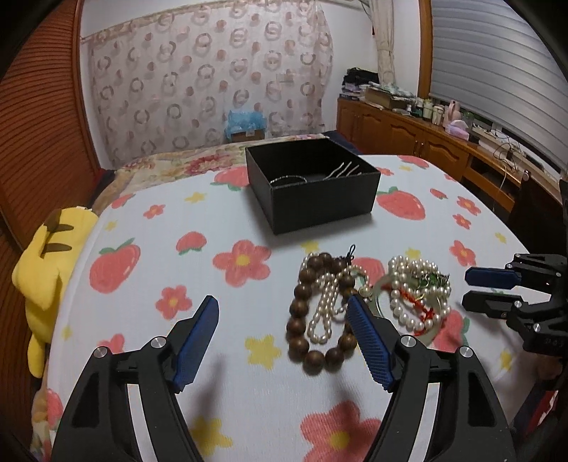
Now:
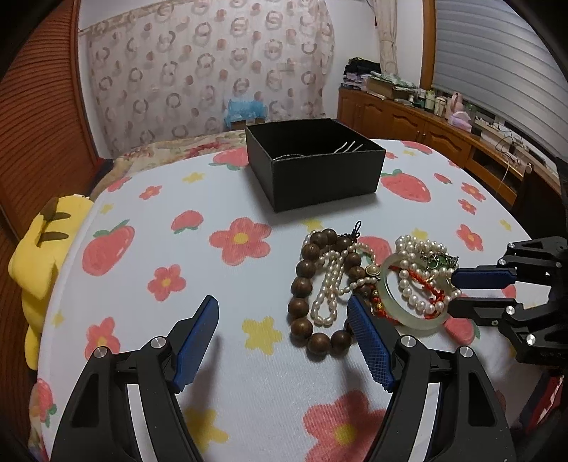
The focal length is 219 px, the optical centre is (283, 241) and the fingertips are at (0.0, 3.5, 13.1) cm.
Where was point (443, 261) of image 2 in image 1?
[434, 280]
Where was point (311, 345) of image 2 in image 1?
[307, 361]
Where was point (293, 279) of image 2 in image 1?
[291, 301]
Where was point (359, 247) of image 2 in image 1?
[353, 269]
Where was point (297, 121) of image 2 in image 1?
[295, 140]
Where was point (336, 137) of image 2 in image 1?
[333, 156]
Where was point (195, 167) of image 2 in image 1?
[196, 187]
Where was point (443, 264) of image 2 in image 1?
[434, 283]
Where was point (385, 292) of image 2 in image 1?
[376, 311]
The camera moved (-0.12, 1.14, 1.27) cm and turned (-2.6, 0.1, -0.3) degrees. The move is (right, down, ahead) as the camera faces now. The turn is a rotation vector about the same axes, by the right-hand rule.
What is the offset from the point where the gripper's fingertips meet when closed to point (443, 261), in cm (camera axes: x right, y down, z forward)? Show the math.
Match in image 1: (434, 280)
Lens distortion: too large to triangulate
Depth ≈ 15.2 cm
Right of the camera ≈ 13.9 cm
Down from the camera ≈ 1.7 cm
From the fingertips = (right, down, depth) - fingertips = (13.9, 1.7, 15.2) - (0.0, 3.5, 13.1) = (13.9, -1.8, 2.1) cm
Would the fingertips close on that exact spot? no
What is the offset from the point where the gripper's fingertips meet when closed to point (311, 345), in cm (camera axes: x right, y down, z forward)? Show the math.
Match in image 1: (307, 361)
Lens distortion: too large to triangulate
Depth ≈ 11.8 cm
Right of the camera ≈ 1.6 cm
Down from the camera ≈ 6.1 cm
From the fingertips = (right, down, depth) - fingertips = (1.6, 6.1, 11.8) - (0.0, 3.5, 13.1) = (1.6, 2.6, -1.3) cm
Would the fingertips close on that exact spot? no
